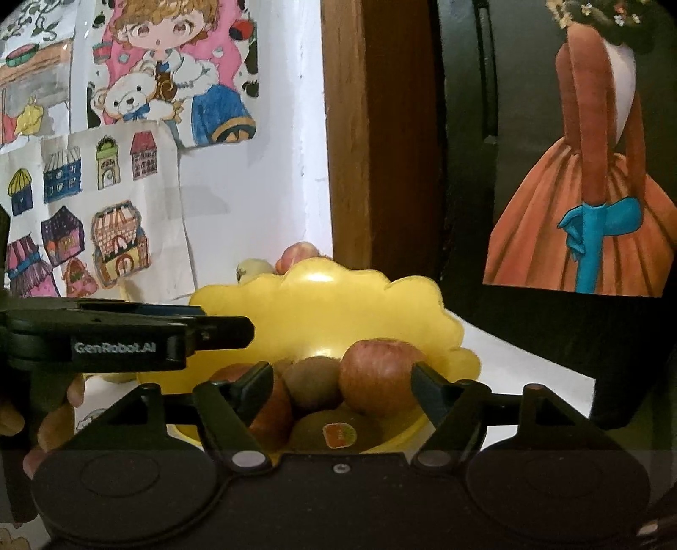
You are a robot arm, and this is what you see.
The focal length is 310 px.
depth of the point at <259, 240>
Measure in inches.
Close to 19.6 in.
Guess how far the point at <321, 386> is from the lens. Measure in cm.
It's 22.4 cm away.
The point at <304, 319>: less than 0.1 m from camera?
no
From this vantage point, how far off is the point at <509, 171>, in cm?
Depth: 53.0 cm.
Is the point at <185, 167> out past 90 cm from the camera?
no
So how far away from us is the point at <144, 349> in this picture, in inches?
The camera is 4.2 in from the point at <144, 349>.
